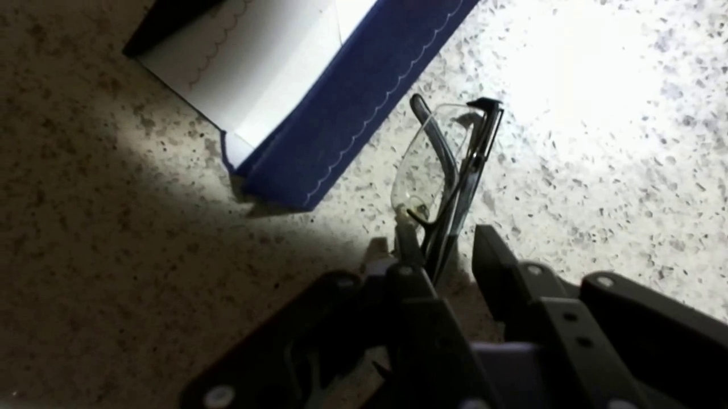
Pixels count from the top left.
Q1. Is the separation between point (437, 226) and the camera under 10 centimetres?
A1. no

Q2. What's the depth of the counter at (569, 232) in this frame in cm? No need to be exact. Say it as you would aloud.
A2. twenty centimetres

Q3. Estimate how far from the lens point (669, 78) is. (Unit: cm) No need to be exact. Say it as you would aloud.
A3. nineteen centimetres

